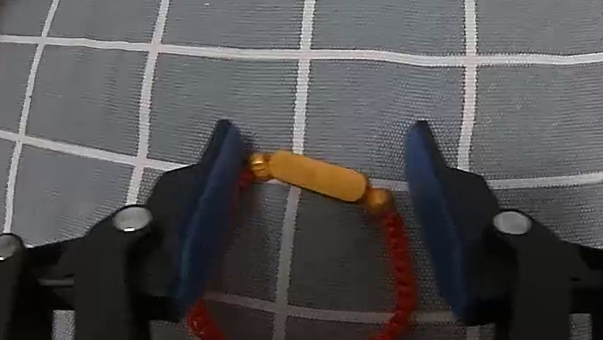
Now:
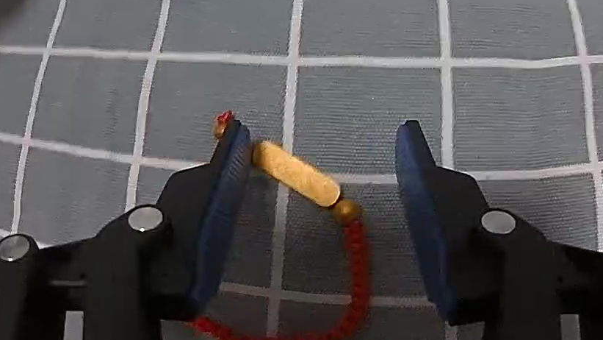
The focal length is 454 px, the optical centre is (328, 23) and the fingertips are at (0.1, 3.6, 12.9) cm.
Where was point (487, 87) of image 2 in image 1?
[514, 85]
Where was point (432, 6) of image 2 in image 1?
out of view
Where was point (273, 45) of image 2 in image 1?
[283, 37]
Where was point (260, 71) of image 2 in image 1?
[269, 65]
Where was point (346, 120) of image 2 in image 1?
[362, 118]
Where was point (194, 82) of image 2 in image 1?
[198, 77]
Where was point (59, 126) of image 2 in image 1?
[54, 122]
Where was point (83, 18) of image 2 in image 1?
[80, 6]
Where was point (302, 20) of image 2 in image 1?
[315, 10]
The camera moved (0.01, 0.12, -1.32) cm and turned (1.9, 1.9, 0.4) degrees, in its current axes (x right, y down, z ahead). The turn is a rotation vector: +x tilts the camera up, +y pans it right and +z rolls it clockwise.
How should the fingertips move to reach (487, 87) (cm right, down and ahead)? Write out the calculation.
Same point in image 1: (514, 85)
Lens distortion: too large to triangulate
Estimated depth ≈ 13.7 cm
Right of the camera ≈ 5.1 cm
Down from the camera ≈ 2.1 cm
From the fingertips = (right, down, depth) - fingertips = (5.1, 2.1, 13.7) - (0.1, 3.6, 12.9) = (5.0, -1.5, 0.8) cm
Would the fingertips close on that exact spot? maybe
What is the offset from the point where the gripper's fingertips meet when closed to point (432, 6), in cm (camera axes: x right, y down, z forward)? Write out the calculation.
Same point in image 1: out of view, so can't triangulate
Estimated depth ≈ 15.2 cm
Right of the camera = (x - centre x) · depth / focal length = (432 - 328) · 15.2 / 454 = 3.5 cm
Down from the camera = (y - centre y) · depth / focal length = (6 - 23) · 15.2 / 454 = -0.6 cm
From the fingertips = (right, down, depth) - fingertips = (3.5, -0.6, 15.2) - (0.1, 3.6, 12.9) = (3.4, -4.2, 2.3) cm
Would the fingertips close on that exact spot? no
